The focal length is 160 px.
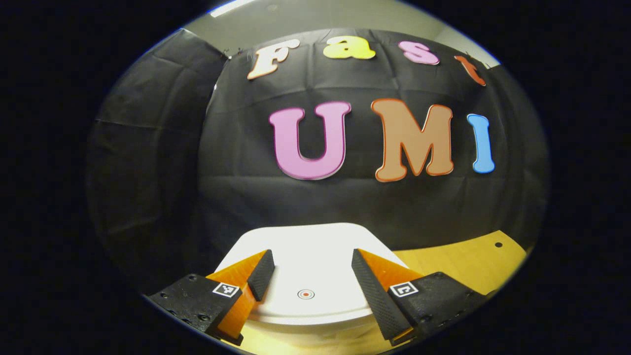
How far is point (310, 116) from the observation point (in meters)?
0.496

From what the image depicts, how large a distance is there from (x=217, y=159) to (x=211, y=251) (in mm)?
597

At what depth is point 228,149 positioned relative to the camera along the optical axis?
0.603m

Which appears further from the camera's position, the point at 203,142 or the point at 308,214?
the point at 203,142

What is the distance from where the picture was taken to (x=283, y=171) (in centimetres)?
55.6

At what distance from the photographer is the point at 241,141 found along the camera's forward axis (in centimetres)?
58.7

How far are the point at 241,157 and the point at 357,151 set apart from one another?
1.489ft

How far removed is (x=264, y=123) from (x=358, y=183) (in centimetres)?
43.1

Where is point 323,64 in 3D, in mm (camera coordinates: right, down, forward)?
(30, -526, 465)

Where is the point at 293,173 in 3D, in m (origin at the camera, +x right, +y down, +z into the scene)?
(-0.080, -0.021, 0.546)

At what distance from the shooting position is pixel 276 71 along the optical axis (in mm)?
518

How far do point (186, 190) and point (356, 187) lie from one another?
75.5cm

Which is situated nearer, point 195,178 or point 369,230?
point 369,230

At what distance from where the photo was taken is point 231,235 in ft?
2.138

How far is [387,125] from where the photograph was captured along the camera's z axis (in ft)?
1.355

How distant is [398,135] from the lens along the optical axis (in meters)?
0.415

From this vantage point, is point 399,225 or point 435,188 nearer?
point 435,188

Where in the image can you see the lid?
[311, 256]
